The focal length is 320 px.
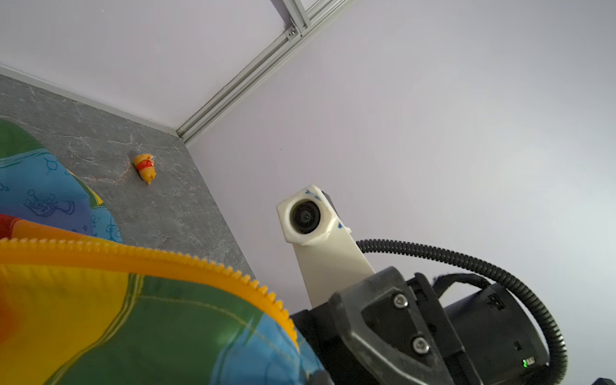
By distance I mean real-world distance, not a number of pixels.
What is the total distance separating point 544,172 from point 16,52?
92.1cm

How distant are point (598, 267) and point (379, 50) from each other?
0.596m

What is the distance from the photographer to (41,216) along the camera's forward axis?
0.935ft

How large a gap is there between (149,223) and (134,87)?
282 millimetres

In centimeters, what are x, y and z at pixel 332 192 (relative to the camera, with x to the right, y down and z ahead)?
(5.7, 0.3, 74.2)

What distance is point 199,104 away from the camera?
2.610ft

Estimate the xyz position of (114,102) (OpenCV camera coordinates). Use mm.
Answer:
(-379, -164, 620)

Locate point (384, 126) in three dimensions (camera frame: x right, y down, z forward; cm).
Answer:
(16.9, -13.5, 72.7)

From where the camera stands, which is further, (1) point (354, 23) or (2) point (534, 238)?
(1) point (354, 23)

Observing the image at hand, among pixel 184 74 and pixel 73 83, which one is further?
pixel 184 74

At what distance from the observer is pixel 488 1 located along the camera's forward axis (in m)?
0.691

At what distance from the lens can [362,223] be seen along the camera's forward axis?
0.723m

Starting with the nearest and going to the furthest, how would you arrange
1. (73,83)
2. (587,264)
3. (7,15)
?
(7,15)
(73,83)
(587,264)

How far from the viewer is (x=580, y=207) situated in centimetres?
63.1

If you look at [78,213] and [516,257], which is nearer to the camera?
[78,213]

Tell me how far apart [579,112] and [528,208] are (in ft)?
0.632

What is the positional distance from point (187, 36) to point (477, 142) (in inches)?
24.04

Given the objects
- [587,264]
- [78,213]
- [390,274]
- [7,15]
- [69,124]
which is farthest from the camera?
[587,264]

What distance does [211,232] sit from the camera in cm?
66.7

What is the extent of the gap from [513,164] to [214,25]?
0.648m

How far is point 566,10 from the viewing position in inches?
25.88

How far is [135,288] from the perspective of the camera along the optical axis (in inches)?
3.36

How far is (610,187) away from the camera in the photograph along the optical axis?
62.1cm
